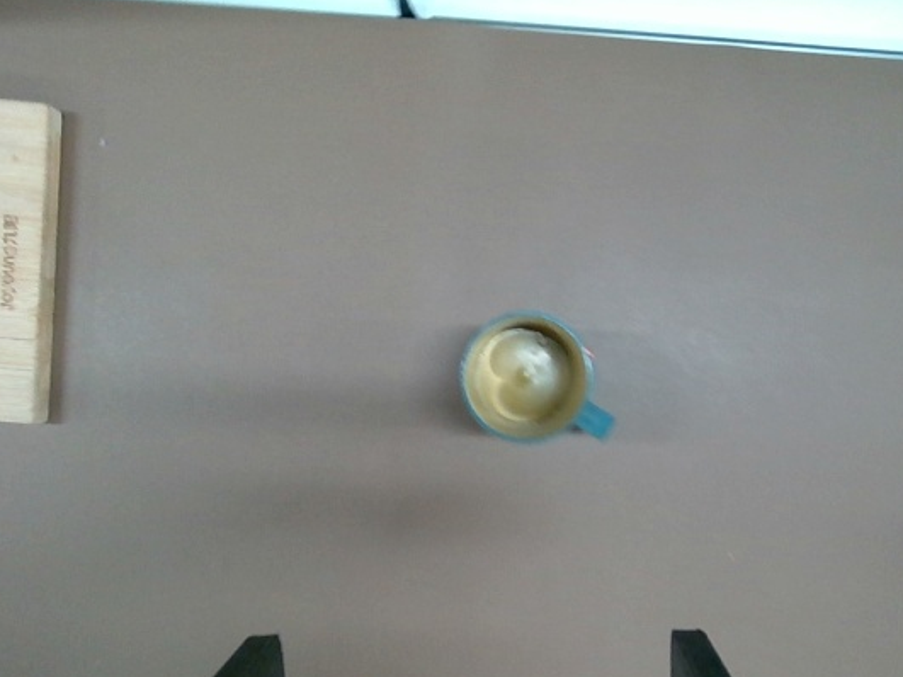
how wide the cup is? Roughly is fine.
Answer:
9 cm
How far does the cup lie from the point of view of this shot? Roughly is fine.
Answer:
51 cm
